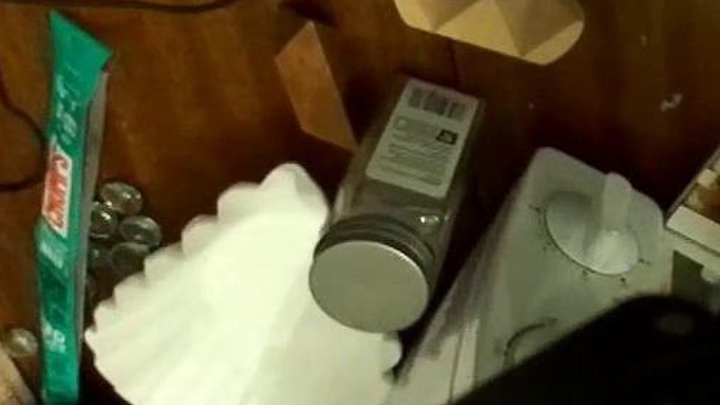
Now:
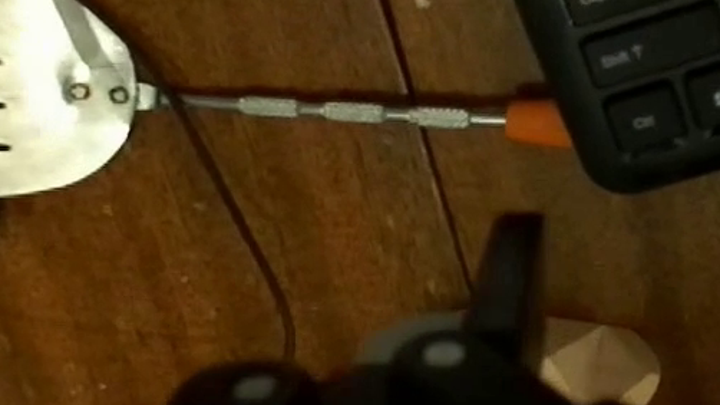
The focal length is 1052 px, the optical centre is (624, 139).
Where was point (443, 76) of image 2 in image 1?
out of view
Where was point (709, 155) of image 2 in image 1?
out of view
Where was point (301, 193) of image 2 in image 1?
out of view
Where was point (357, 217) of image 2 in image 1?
out of view
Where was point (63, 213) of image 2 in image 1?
out of view
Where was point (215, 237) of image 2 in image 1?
out of view
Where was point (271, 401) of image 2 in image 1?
on the gripper
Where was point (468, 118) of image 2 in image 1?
out of view
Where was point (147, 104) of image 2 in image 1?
out of view
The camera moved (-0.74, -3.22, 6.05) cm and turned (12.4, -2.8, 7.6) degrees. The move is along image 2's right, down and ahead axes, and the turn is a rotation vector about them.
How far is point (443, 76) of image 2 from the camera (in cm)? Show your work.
In image 1: out of view, so can't triangulate
Depth by eye ~ 32.7 cm
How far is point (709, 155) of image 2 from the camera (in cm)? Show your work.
In image 1: out of view, so can't triangulate
Depth by eye ~ 30.4 cm
